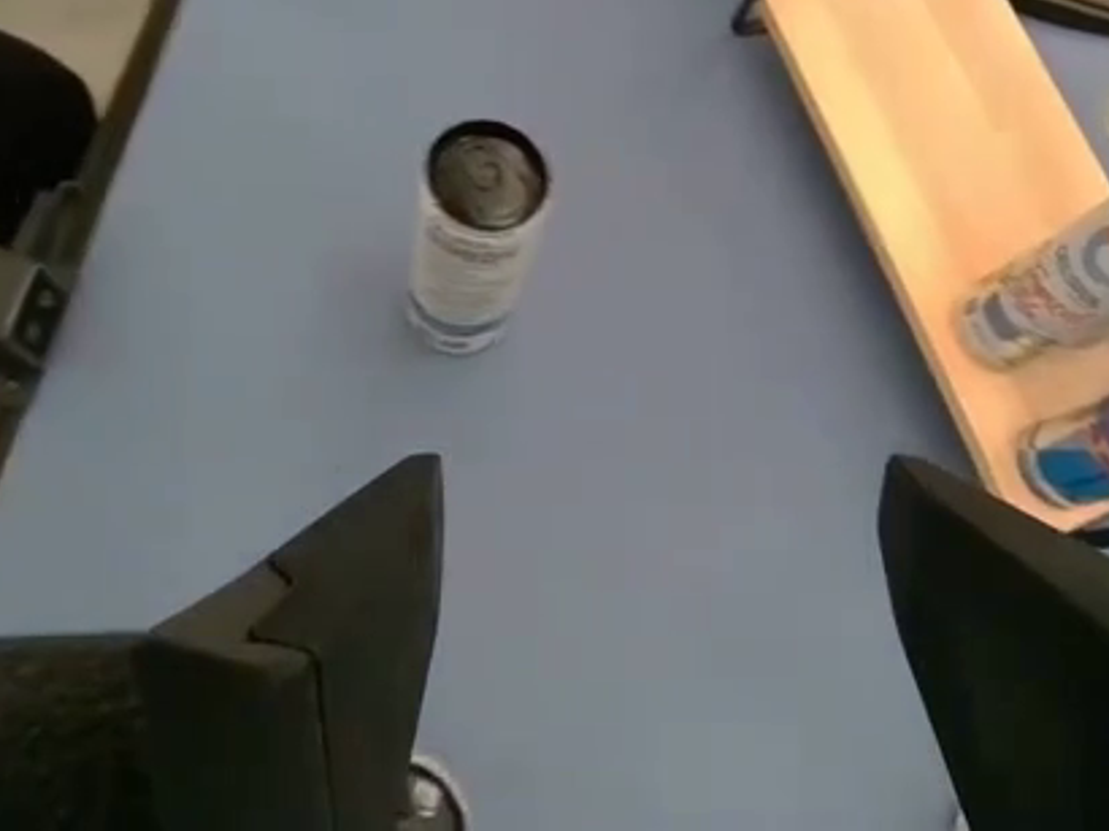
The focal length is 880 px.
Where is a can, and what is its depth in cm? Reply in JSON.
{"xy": [488, 180], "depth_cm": 37.2}
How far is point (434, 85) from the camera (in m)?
0.555
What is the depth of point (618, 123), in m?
0.577
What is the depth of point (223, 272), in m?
0.484
